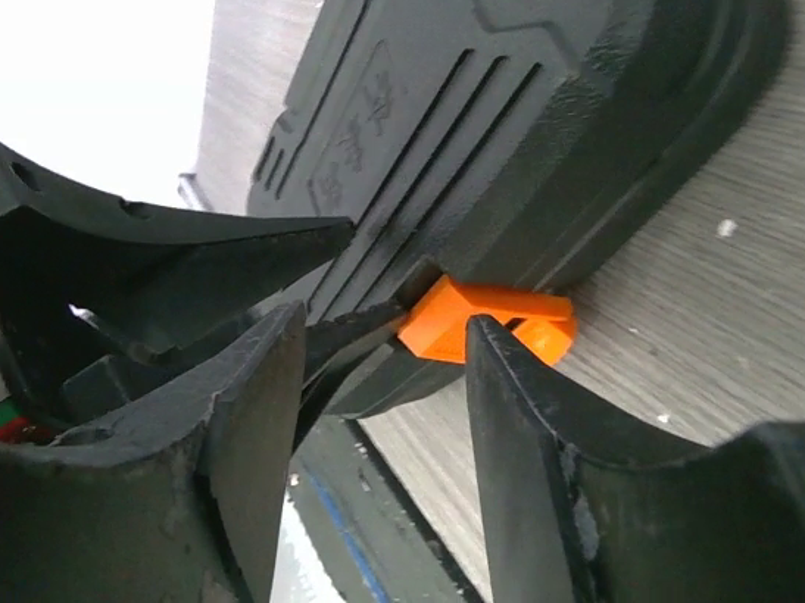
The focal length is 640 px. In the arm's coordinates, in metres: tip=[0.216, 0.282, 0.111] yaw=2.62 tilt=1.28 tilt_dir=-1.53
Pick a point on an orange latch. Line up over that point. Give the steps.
Orange latch: at (431, 331)
Going straight down, the gripper lands at: (659, 316)
Offset right in the image ~ -0.041 m
Offset up in the image ~ -0.005 m
Image right, in the arm's axes = (cos(yaw), sin(yaw)) = (cos(2.62), sin(2.62)) = (-0.867, 0.498)
Image up, in the arm's axes = (-sin(yaw), cos(yaw)) = (-0.498, -0.867)
Move = offset right * image right + offset up * image up = -0.041 * (-0.867, 0.498) + (-0.005) * (-0.498, -0.867) = (0.038, -0.016) m
New position = tip + move = (0.216, 0.282) + (0.038, -0.016) = (0.254, 0.266) m
Distance to move = sqrt(0.038**2 + (-0.016)**2) = 0.041 m
Already lined up (within 0.02 m)? 0.041 >= 0.02, so no
